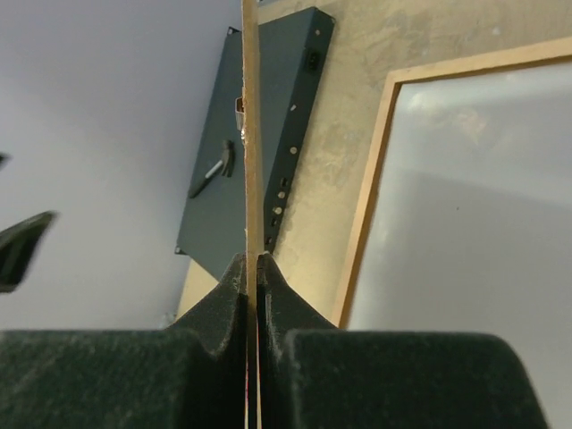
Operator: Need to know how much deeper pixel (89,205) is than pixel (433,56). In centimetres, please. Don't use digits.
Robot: Thirty centimetres.
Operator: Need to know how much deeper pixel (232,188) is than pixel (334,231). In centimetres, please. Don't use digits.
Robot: Fourteen centimetres.
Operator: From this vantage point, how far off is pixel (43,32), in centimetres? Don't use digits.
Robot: Sixty-three centimetres.
